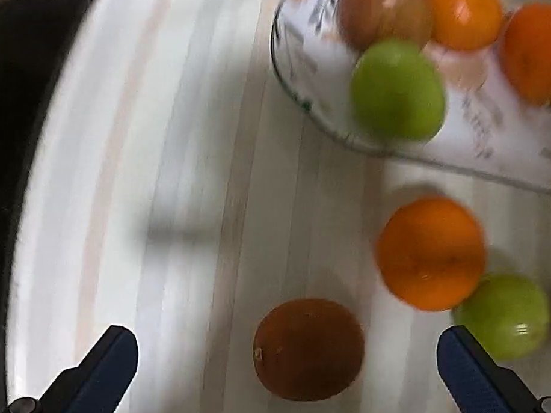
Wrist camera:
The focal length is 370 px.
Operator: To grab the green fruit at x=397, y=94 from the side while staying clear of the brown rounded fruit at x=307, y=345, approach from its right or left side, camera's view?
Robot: right
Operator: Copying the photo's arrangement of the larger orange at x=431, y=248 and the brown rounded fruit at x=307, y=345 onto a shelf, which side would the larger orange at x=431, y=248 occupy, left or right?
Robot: right
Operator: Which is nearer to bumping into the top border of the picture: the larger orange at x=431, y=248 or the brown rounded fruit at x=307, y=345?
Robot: the larger orange
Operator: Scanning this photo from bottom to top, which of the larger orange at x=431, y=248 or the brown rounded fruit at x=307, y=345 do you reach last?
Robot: the larger orange
